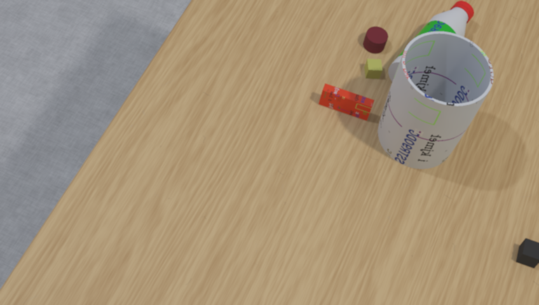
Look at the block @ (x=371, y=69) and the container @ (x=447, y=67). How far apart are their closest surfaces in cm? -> 4.6 cm
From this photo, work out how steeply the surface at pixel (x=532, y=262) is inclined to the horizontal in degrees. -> 90°
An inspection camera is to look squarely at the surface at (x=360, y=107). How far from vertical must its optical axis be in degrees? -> 89°
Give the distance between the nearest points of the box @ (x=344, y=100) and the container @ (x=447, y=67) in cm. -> 1.4 cm
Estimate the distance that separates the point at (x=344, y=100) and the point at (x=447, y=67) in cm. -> 13.1 cm
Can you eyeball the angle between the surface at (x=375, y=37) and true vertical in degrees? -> 90°
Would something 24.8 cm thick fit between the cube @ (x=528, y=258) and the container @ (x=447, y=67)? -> no
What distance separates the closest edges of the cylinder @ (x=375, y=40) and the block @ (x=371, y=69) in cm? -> 2.3 cm
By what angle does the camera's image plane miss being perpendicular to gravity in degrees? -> 33°
